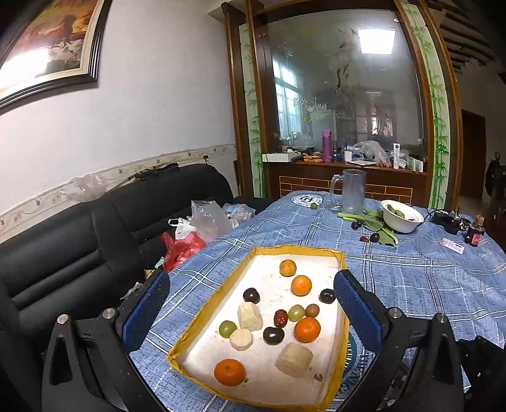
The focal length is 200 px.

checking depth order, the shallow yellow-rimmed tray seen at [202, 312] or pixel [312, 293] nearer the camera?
The shallow yellow-rimmed tray seen at [202, 312].

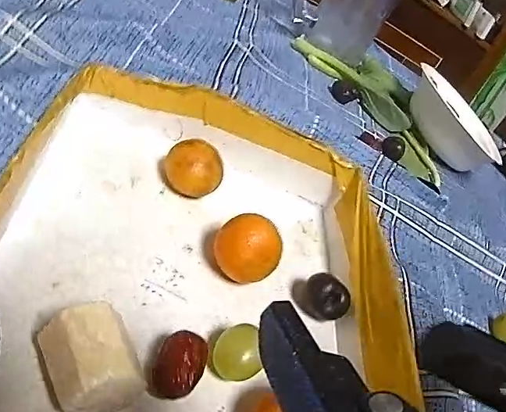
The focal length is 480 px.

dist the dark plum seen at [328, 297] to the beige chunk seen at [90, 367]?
~13.5 centimeters.

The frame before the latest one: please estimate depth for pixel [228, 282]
~30.8 centimeters.

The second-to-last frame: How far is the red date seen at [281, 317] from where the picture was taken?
~24.4 centimeters.

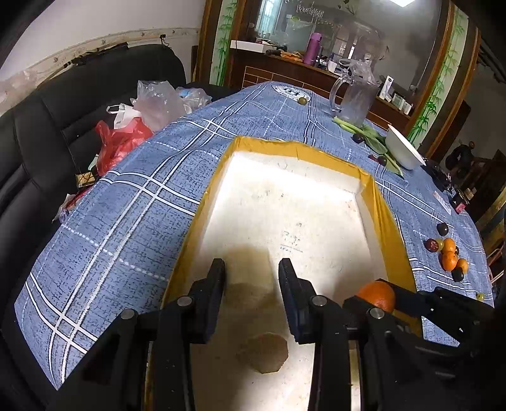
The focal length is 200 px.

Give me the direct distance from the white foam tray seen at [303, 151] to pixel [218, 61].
~141.6 centimeters.

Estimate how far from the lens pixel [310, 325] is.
~6.7 centimeters.

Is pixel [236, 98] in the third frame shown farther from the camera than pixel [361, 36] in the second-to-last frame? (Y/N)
N.

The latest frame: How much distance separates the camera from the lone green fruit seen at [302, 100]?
~46.0 centimeters.

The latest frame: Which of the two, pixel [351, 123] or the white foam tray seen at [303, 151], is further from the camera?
Pixel [351, 123].

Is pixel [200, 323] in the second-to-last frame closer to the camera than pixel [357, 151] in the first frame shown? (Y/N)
Y.

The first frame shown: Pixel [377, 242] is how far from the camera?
~42.0 centimeters.

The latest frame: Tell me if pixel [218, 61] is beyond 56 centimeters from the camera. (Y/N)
Y.

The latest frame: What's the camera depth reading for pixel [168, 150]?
~21.7 centimeters.

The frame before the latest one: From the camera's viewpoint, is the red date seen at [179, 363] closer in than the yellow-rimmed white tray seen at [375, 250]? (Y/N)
Y.

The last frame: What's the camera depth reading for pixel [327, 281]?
~16.0 centimeters.

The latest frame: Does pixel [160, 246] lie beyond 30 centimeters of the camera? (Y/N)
N.

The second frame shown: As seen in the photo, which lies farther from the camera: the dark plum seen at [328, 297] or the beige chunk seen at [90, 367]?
The dark plum.

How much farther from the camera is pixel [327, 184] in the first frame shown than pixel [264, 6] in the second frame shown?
63.2 centimeters.

